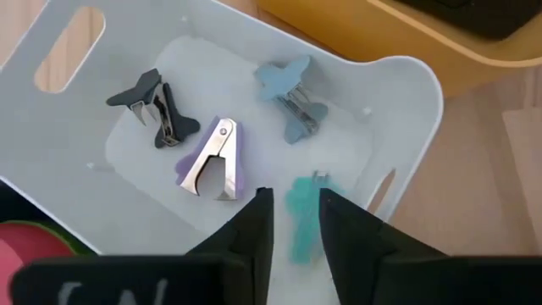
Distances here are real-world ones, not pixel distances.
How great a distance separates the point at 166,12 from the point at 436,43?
0.551ft

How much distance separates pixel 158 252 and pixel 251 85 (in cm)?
12.7

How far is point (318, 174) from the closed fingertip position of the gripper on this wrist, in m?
0.08

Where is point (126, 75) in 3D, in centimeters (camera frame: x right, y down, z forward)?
(-10.7, -5.8, 19.8)

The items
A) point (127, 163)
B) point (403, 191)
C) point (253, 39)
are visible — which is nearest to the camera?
point (403, 191)

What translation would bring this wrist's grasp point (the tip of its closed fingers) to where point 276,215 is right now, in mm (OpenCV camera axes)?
(-8, 21, 73)

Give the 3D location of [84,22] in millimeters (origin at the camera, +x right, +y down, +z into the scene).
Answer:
(-166, -117, 239)

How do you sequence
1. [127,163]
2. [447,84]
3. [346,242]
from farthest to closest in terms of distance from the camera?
[127,163]
[447,84]
[346,242]

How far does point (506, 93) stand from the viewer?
179mm

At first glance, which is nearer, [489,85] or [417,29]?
[417,29]

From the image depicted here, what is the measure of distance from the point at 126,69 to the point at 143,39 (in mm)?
25

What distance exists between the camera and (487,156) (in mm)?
175

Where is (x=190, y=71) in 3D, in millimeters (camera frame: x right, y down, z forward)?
(-63, -64, 209)

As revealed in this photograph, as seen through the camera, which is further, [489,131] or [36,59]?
[489,131]

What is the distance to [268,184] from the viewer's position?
18.7 cm

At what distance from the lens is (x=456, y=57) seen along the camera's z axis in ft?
0.37

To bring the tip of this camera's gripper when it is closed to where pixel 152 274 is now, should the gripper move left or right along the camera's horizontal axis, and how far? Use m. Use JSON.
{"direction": "left", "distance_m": 0.026}

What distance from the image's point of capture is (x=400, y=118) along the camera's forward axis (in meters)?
0.13

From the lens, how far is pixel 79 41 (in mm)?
236

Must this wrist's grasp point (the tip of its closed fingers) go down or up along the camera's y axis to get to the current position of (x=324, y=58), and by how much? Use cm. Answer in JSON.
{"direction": "up", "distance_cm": 7.1}

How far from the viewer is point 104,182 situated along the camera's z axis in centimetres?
17.5

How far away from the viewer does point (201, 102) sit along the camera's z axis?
20.4cm

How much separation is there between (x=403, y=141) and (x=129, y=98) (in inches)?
6.04

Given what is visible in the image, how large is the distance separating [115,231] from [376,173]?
132 millimetres

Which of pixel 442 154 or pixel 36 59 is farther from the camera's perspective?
pixel 442 154

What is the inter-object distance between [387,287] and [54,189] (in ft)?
0.51

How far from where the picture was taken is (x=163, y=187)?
0.20m
